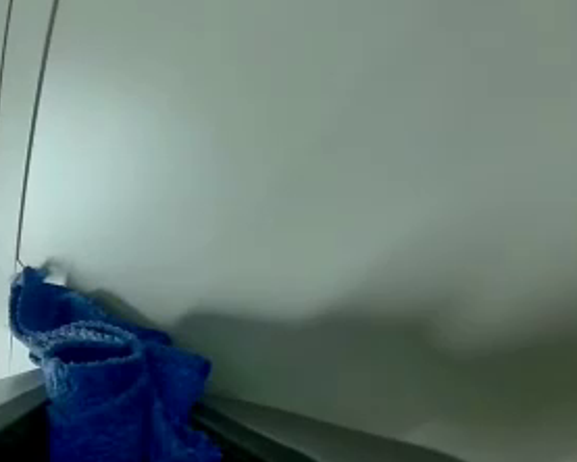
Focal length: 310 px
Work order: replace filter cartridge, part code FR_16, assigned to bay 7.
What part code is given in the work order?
The part code is FR_16.
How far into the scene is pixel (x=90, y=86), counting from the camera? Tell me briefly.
I'd say 7 cm.
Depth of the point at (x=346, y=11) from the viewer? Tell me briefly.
The point at (x=346, y=11) sits about 6 cm away.
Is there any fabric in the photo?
Yes, there is a piece of fabric in the lower left.
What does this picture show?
A crumpled blue cloth sits in the lower left corner in front of a smooth, pale grey-green surface.
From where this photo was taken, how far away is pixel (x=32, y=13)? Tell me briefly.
That's 7 cm.
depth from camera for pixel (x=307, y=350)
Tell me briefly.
The camera is 9 cm from pixel (x=307, y=350).
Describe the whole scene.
Most of the view is a plain, pale grey-green surface with a soft bright patch on the left and darker shadows lower down. A bunched-up blue cloth is at the lower left, with thin dark lines running up from near it to the top edge. A dark edge slants along the bottom of the picture.
